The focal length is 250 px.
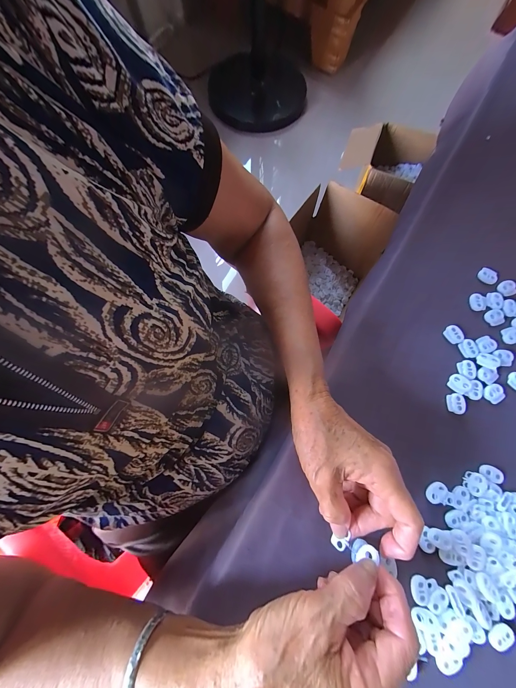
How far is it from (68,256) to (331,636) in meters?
0.268

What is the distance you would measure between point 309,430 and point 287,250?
19.3 centimetres

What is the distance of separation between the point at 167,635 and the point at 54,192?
0.989ft

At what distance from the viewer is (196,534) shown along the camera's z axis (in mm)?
305

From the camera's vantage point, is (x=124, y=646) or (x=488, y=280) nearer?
(x=124, y=646)

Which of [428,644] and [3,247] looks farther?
[428,644]

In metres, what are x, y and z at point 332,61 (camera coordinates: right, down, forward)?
(0.351, -1.325, 1.193)

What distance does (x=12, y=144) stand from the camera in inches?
4.27

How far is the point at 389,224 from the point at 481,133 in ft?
0.853

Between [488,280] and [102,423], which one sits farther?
[488,280]

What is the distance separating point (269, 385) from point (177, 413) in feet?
0.447

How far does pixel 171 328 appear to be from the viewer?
0.608ft

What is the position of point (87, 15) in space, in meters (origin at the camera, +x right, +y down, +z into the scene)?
(-0.081, -0.157, 0.121)

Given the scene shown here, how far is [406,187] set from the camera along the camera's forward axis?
2.550 ft

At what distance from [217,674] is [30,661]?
15.1cm

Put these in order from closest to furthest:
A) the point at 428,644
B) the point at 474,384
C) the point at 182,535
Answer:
the point at 428,644 → the point at 474,384 → the point at 182,535

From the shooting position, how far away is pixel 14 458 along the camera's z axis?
0.480 ft

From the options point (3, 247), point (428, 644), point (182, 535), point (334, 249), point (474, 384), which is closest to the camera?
point (3, 247)

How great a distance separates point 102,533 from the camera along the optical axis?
0.335m

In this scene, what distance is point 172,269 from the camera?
0.623ft

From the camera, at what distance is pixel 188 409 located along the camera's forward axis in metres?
0.229

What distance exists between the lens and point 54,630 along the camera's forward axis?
20.4 cm

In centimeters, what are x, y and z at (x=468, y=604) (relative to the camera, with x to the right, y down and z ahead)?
(19.1, 23.6, 23.1)
